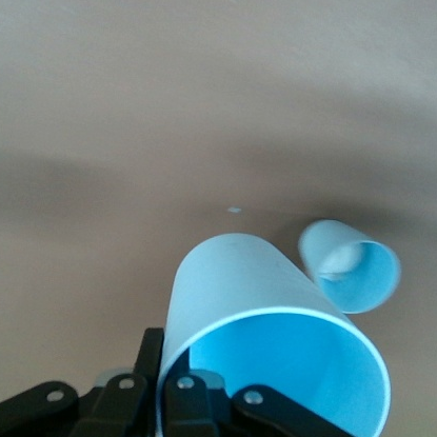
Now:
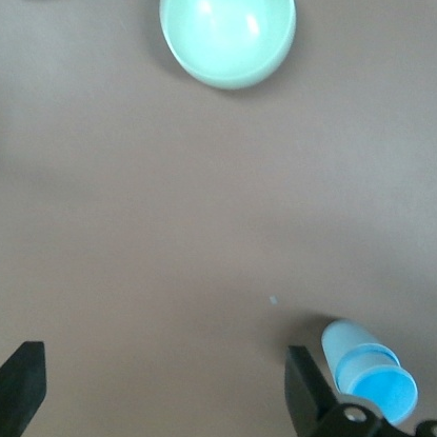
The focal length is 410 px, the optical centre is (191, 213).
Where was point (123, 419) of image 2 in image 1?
[86, 378]
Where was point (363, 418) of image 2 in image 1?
on the gripper
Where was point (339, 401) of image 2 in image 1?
on the gripper
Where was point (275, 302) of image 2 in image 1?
[234, 212]
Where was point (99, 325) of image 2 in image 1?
[28, 279]
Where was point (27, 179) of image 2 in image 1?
out of view
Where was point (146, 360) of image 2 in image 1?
[95, 309]
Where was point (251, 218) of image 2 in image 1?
[183, 110]
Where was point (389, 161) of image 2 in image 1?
[350, 0]
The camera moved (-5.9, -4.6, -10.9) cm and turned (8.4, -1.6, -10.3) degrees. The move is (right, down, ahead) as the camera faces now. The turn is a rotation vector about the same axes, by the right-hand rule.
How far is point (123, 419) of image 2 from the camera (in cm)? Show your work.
In image 1: (86, 378)
Lens distortion: small
Without the rotation = (86, 378) rotated by (-8.4, 1.6, 10.3) degrees = (56, 428)
Disparity in x = 56 − 123 = -67 px
Pixels from centre = 56 − 191 = -135 px
Depth = (focal length × move right − pixels from centre × move ahead) ÷ disparity = (410 × (-5.9) − (-135) × (-10.9)) ÷ (-67) = (-2419 − 1471.5) ÷ (-67) = -3890.5 ÷ (-67) = 58.1 cm
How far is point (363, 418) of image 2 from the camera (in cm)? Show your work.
In image 1: it moves with the camera, so can't triangulate
Depth by eye ≈ 10.2 cm
